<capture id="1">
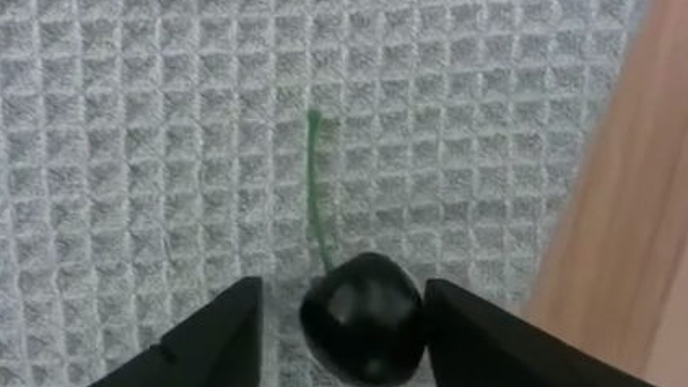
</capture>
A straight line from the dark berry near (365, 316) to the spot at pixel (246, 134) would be 44 mm long.
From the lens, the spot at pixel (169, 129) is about 104 mm away.
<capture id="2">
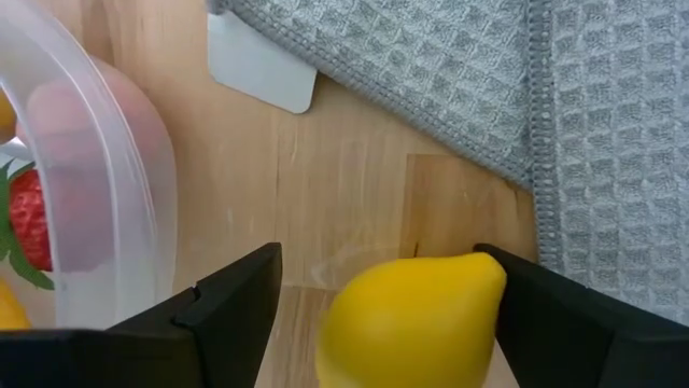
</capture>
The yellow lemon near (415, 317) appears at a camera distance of 82 mm.
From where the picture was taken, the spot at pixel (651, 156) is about 94 mm away.
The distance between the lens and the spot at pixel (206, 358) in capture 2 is 61 mm.
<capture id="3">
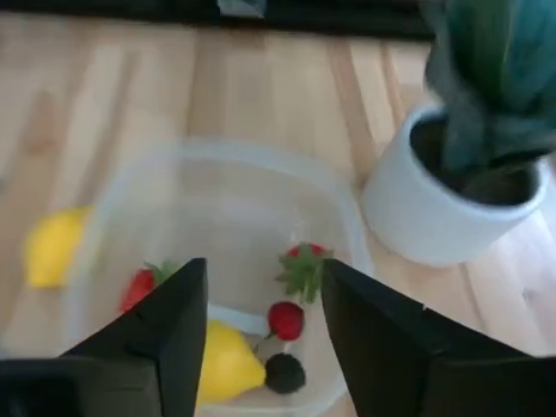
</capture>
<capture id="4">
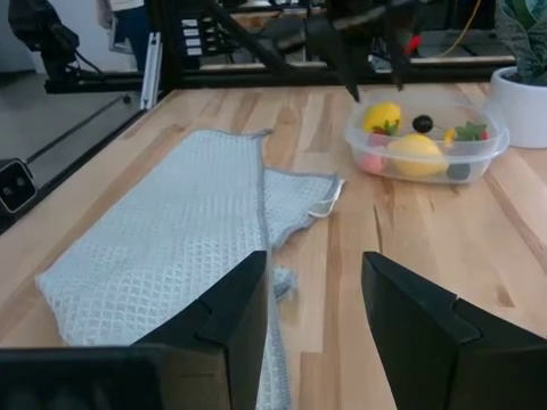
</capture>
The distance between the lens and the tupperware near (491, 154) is 349 mm.
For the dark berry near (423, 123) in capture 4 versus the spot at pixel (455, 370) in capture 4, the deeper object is the dark berry near (423, 123) in capture 4.
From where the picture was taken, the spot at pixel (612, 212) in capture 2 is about 98 mm away.
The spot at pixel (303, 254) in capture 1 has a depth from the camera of 115 mm.
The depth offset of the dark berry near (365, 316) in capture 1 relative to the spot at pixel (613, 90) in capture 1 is -36 mm.
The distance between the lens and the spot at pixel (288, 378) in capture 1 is 118 mm.
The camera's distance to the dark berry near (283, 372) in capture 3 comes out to 219 mm.
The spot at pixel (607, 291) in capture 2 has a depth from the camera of 102 mm.
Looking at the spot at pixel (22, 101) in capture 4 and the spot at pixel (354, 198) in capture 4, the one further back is the spot at pixel (22, 101) in capture 4.
